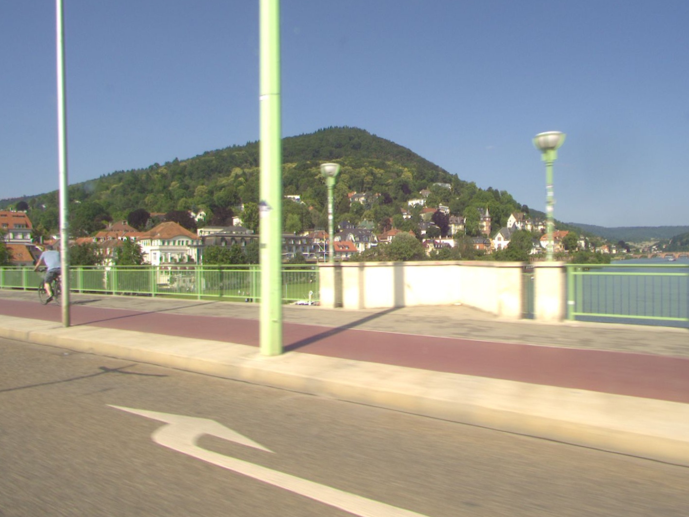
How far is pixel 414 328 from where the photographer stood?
8.55 metres

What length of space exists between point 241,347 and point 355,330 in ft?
6.69

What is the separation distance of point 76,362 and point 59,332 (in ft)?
7.16

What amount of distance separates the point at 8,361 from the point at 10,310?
6633 mm

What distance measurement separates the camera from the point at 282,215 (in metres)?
6.92

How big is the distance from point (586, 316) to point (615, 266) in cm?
102

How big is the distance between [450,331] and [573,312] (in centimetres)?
258

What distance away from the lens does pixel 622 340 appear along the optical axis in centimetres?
680

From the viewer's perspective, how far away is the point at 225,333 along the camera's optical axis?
8.65 meters

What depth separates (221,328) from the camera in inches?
367

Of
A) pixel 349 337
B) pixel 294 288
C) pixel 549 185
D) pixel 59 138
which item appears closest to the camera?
pixel 349 337

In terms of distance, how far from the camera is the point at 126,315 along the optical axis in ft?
38.4

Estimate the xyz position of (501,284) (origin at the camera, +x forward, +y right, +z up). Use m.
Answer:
(9.33, 3.16, -0.50)

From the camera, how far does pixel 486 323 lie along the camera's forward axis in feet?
29.2

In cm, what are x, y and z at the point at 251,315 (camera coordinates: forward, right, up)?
(1090, -205, -122)

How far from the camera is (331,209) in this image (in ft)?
39.9

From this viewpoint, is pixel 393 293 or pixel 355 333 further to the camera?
pixel 393 293

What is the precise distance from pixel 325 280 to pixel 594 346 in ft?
22.5

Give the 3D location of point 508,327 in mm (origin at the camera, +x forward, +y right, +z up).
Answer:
(8453, 2976, -1188)

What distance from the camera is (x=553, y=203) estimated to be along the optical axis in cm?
890

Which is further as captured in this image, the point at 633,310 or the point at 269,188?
the point at 633,310

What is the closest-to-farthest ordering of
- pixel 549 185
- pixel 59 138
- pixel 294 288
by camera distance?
pixel 549 185 → pixel 59 138 → pixel 294 288

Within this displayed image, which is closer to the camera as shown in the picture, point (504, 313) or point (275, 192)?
point (275, 192)
